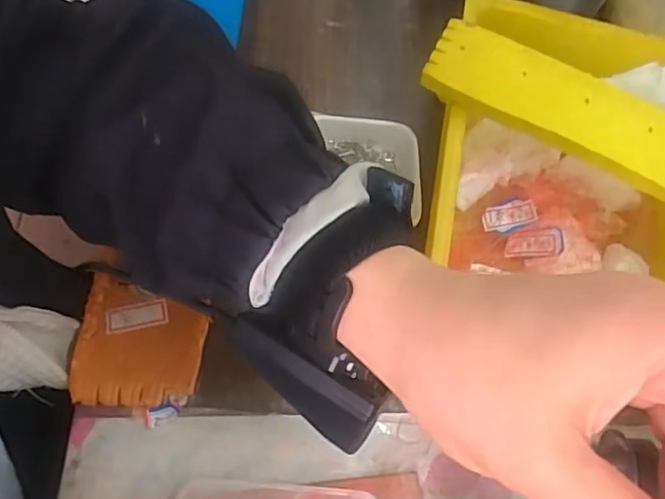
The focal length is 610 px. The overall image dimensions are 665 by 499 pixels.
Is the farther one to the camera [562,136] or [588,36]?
[588,36]

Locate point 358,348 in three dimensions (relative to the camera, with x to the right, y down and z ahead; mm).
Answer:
(9, 34, 219)

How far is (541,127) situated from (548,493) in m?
0.24

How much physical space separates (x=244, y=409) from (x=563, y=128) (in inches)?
9.82

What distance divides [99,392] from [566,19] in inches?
15.26

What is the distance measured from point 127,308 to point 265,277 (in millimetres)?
170

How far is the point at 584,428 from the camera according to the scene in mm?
183

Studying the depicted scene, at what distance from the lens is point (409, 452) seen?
14.24 inches

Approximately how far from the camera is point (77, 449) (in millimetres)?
333

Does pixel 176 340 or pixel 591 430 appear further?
pixel 176 340

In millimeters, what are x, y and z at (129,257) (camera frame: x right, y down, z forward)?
(-87, 3, 260)

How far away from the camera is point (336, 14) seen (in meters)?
0.50

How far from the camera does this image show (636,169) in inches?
14.02

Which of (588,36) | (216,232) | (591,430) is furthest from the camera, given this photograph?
(588,36)

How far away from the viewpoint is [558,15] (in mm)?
424

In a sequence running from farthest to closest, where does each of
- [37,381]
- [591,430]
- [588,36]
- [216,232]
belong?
[588,36], [37,381], [216,232], [591,430]

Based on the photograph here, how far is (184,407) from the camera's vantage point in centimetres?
35.1

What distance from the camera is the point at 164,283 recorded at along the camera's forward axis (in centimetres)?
26.3

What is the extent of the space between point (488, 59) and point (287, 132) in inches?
7.65

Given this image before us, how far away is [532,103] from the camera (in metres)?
0.37

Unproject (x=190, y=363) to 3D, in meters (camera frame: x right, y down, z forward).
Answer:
(-0.081, 0.064, 0.352)

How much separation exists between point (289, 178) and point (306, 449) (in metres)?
0.19
